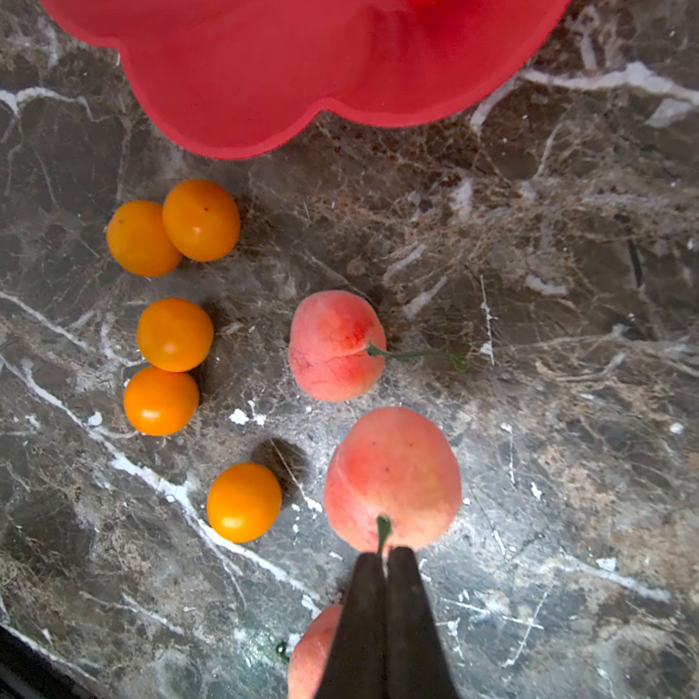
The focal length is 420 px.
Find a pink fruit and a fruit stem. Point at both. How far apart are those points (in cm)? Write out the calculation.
Pink fruit: pixel (393, 468), depth ≈ 11.5 cm
Fruit stem: pixel (372, 348), depth ≈ 16.2 cm
Offset in the image plane ≈ 3.0 cm
Depth offset = 16.2 − 11.5 = 4.7 cm
Straight-line distance = √(offset in the image plane² + depth offset²) = √(3.0² + 4.7²) = 5.6 cm
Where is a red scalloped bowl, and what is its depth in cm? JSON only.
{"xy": [252, 46], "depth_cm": 17.4}
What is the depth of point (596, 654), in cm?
17.6
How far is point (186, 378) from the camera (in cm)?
21.0
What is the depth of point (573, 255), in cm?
16.2
